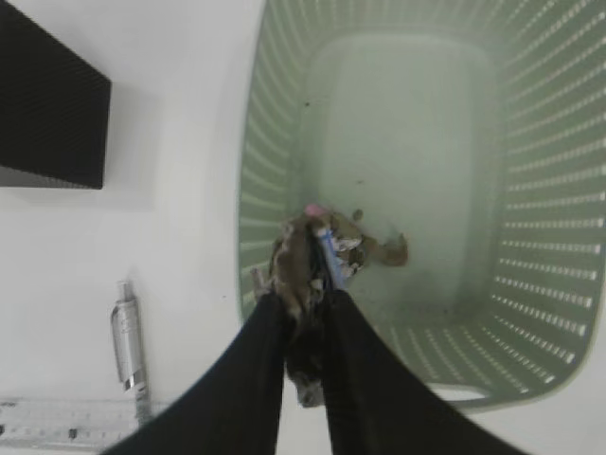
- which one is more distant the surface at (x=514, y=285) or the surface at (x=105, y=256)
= surface at (x=105, y=256)
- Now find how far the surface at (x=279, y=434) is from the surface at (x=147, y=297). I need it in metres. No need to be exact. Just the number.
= 0.11
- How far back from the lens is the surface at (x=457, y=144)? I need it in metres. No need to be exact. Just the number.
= 0.28
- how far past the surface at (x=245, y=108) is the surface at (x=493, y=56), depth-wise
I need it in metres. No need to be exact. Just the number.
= 0.08
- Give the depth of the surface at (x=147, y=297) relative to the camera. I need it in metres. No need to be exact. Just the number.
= 0.29
